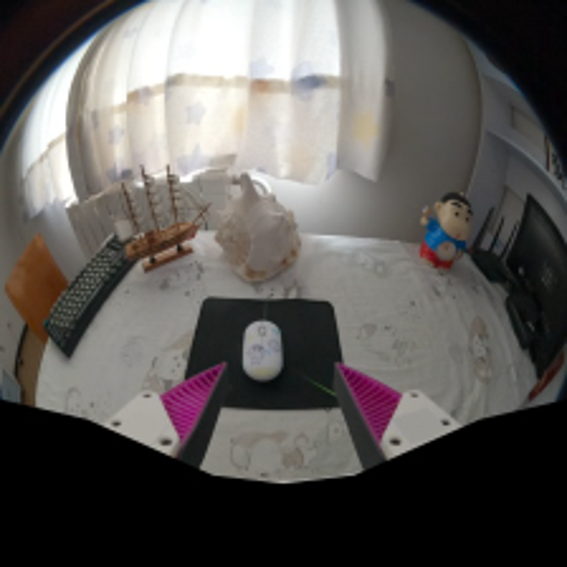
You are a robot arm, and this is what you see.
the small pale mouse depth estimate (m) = 0.31
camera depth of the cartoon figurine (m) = 0.48
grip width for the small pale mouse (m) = 0.06
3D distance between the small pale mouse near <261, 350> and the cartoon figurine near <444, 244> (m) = 0.53
